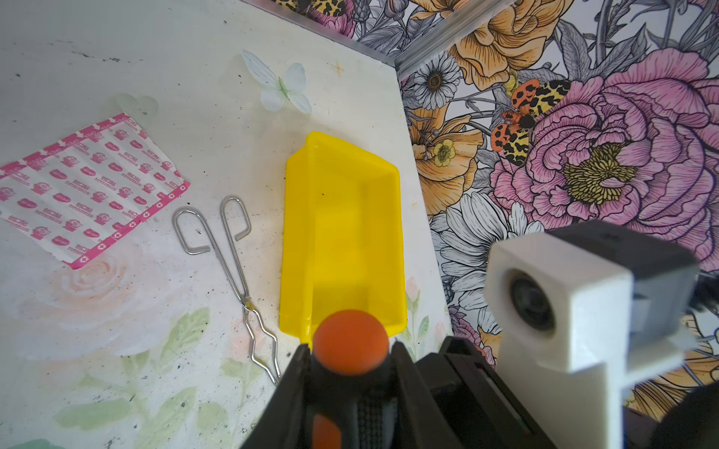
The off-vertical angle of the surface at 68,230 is 88°.
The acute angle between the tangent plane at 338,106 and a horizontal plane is 0°.
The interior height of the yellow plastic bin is 7 cm.
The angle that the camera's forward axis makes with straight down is 45°.
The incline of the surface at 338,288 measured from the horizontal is 0°.
